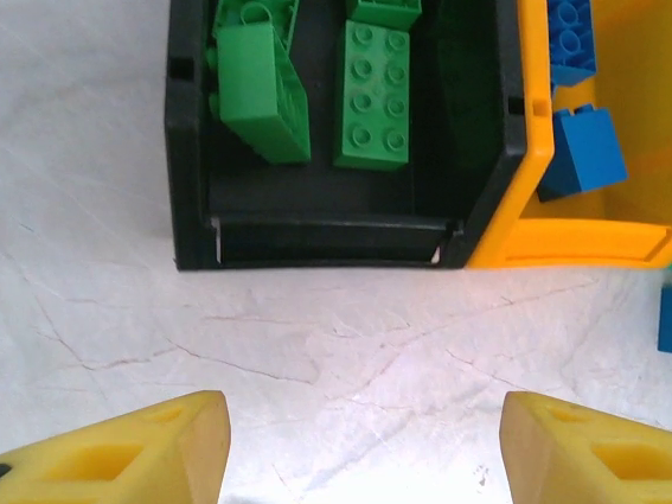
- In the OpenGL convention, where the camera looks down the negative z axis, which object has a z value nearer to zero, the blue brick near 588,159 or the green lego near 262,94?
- The green lego
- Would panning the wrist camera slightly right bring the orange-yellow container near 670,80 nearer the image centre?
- Yes
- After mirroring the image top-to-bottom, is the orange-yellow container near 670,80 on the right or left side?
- Right
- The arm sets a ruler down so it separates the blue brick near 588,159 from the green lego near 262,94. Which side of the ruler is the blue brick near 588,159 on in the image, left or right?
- Right
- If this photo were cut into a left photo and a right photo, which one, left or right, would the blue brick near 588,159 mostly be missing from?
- Left
